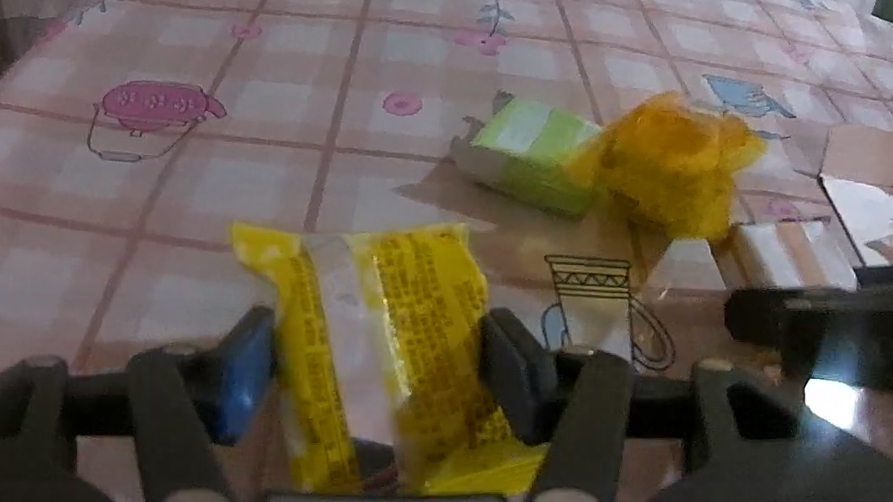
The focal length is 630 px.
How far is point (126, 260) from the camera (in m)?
0.21
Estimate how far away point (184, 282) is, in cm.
20.7
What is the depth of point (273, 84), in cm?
30.6
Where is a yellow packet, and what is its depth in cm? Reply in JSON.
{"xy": [378, 316], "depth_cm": 13.5}
